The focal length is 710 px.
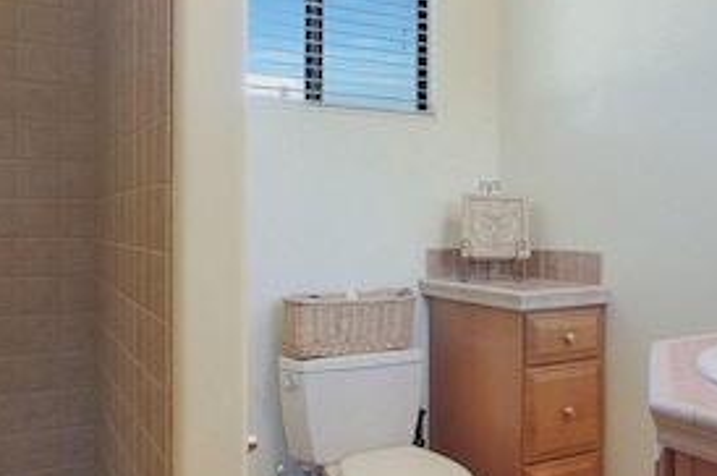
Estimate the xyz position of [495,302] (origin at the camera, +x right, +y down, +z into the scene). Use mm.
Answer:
(434, 198, 2160)

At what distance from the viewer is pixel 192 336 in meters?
1.11

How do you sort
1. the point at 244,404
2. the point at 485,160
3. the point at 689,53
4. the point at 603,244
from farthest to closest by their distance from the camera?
the point at 485,160
the point at 603,244
the point at 689,53
the point at 244,404

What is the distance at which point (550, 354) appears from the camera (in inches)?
82.3

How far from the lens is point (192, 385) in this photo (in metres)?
1.11

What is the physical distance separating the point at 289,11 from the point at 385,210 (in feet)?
2.44

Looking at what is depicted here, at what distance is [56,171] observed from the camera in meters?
2.15

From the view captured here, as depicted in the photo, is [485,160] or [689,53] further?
[485,160]

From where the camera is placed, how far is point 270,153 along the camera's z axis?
2441mm

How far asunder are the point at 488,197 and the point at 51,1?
53.5 inches

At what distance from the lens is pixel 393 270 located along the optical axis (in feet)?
8.46

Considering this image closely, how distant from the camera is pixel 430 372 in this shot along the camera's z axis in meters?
2.59

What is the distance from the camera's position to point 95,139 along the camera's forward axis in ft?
7.10

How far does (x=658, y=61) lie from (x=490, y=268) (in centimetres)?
96

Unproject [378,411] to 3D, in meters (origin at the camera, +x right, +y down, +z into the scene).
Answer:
(0.08, 0.54, 2.28)

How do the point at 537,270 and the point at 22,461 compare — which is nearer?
the point at 22,461

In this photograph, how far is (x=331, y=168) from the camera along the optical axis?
2.51 m

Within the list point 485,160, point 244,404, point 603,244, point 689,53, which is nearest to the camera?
point 244,404

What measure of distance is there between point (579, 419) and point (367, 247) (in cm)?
93

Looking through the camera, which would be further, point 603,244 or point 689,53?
point 603,244

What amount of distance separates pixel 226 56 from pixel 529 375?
1.36 metres

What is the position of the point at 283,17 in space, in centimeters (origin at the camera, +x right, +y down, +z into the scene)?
(-22, -74, 251)

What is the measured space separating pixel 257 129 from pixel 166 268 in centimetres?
131
